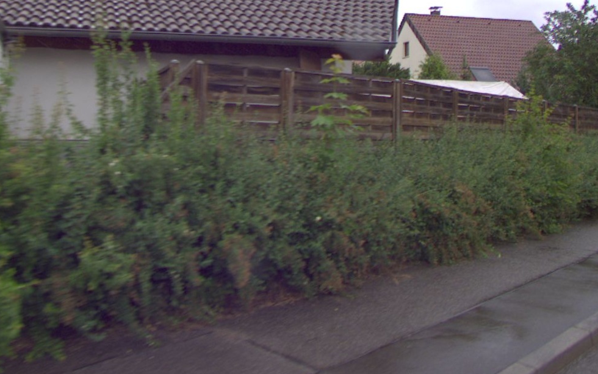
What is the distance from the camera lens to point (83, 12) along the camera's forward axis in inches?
277

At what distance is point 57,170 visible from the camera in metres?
4.18

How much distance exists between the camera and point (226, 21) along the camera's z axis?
7342 millimetres

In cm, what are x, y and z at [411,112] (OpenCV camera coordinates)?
(139, -91, 795)

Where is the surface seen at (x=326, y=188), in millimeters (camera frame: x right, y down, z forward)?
(217, 9, 5337)

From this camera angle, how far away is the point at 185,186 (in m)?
4.56

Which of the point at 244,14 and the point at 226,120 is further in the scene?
the point at 244,14

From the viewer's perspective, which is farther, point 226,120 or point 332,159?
point 332,159

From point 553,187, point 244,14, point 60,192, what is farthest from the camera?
point 553,187

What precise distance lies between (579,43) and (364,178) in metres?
14.2

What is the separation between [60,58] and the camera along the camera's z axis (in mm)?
7020

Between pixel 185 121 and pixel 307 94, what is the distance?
77.2 inches

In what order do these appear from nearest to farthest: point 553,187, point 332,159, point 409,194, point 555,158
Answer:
point 332,159
point 409,194
point 553,187
point 555,158

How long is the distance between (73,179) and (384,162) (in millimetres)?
3325

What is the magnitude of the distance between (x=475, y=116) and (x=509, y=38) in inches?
1278

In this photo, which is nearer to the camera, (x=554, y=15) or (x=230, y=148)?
(x=230, y=148)

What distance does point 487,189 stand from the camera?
7.61 m

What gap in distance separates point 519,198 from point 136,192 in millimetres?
5199

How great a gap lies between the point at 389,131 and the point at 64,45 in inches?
161

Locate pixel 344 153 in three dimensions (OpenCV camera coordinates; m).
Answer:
(0.41, -0.31, 5.86)

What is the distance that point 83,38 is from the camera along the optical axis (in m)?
7.09

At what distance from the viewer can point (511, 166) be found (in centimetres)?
782

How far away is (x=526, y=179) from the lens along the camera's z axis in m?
7.97
